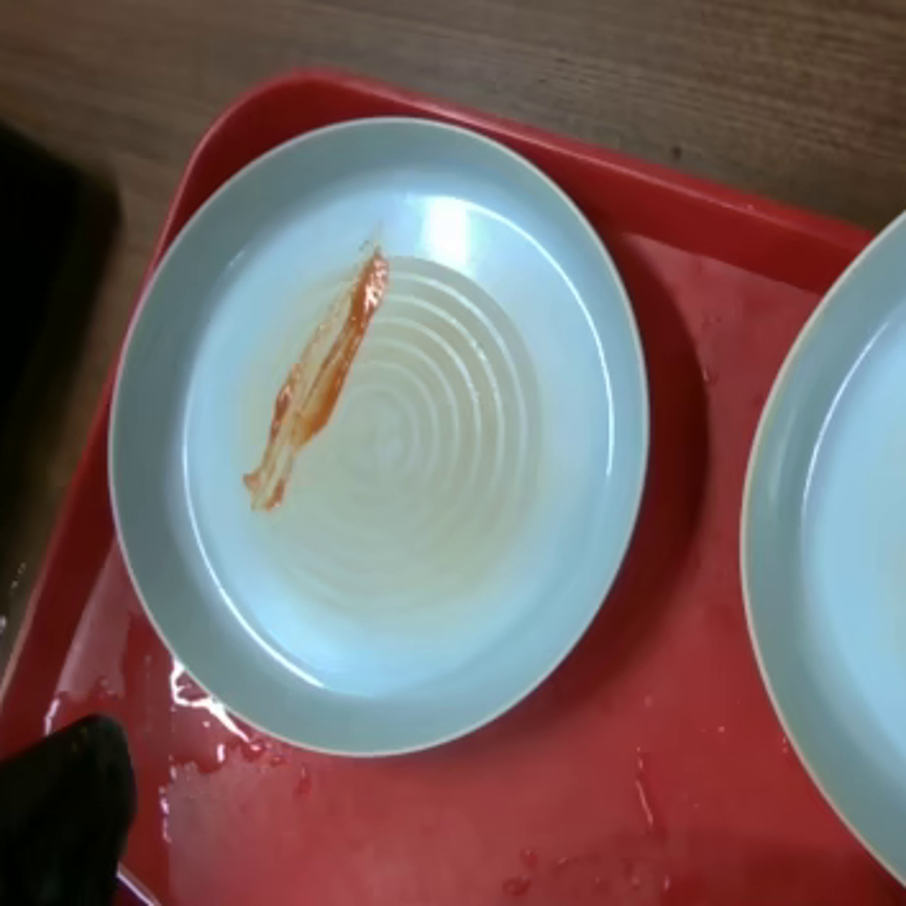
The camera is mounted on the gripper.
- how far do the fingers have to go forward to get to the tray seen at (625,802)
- ~9.2 centimeters
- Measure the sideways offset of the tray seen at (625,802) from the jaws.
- 2.5 centimeters right
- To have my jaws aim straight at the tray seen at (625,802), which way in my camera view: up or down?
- Down
